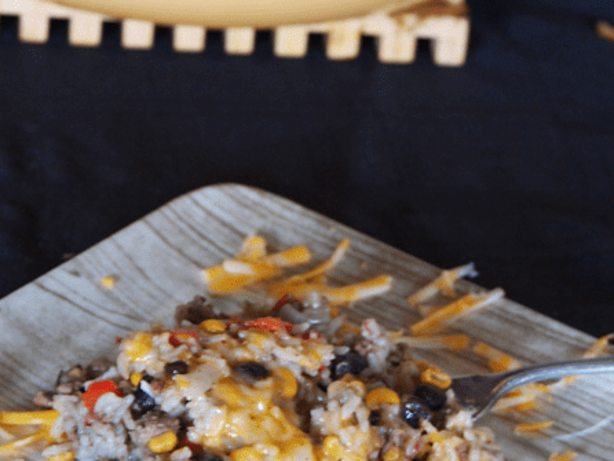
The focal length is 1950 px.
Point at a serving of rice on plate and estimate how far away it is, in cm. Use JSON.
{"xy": [265, 414], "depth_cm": 45.3}
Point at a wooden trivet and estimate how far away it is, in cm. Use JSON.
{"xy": [190, 39], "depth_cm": 65.5}
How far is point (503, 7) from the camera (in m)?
0.72
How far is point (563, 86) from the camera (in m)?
0.67
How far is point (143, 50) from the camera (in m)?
0.66
